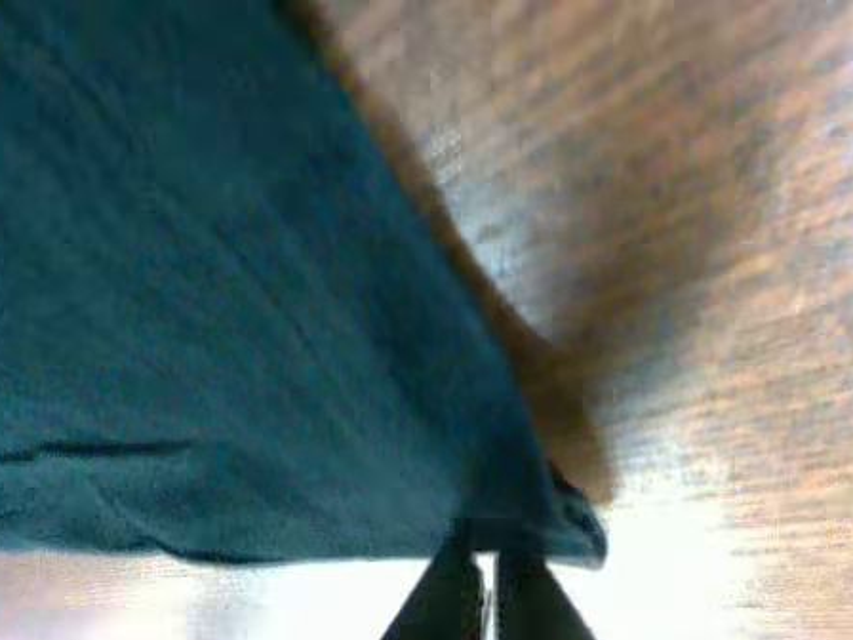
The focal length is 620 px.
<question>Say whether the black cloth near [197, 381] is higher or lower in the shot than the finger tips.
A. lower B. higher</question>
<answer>B</answer>
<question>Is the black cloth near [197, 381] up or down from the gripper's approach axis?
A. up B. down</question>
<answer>A</answer>
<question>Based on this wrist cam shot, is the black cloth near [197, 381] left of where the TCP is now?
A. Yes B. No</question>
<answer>A</answer>
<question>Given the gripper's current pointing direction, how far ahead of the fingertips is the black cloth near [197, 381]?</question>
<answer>0.5 cm</answer>
